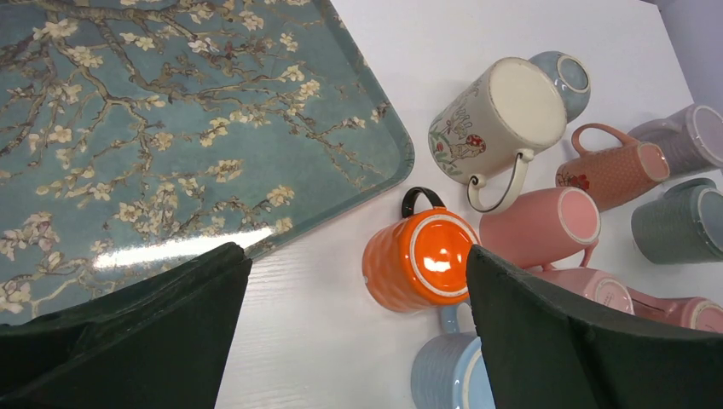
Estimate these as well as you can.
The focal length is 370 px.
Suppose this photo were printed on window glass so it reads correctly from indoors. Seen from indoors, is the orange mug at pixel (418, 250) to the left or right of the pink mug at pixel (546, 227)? Left
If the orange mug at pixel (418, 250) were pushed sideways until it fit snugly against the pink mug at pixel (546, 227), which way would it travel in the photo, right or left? Right
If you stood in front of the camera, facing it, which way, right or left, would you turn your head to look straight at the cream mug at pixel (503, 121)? Left
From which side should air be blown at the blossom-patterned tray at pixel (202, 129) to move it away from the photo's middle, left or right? Right
